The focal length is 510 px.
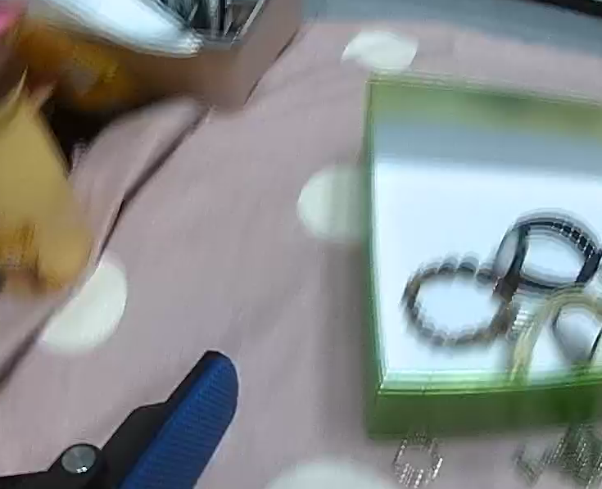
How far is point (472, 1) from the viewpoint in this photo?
5.171 ft

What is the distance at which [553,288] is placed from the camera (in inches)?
10.39

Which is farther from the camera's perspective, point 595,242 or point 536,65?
point 536,65

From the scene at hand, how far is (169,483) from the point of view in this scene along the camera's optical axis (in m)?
0.09

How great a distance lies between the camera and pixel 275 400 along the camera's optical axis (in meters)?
0.25

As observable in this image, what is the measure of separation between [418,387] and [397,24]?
42.5cm

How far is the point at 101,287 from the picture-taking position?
0.29 metres

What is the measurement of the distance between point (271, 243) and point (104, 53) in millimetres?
186

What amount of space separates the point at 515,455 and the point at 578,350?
7.7 cm

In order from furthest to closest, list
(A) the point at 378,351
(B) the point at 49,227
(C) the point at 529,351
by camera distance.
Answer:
1. (B) the point at 49,227
2. (C) the point at 529,351
3. (A) the point at 378,351

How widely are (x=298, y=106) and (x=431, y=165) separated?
0.400 ft

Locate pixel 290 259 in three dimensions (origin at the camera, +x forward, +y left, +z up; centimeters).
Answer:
(30.4, 0.7, -0.9)

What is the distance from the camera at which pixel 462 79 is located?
433mm

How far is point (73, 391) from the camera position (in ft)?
0.81

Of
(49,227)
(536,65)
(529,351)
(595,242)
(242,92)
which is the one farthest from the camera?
(536,65)

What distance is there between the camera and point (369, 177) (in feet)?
0.80

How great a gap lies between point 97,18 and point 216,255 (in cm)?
16.8

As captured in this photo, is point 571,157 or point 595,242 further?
point 571,157

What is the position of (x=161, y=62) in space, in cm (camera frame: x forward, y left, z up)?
(35.5, 11.1, 13.2)

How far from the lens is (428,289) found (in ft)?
0.94

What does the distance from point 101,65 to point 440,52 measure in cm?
32.0

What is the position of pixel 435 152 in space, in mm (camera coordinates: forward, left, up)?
(343, -94, 65)

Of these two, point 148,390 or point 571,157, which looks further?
point 571,157
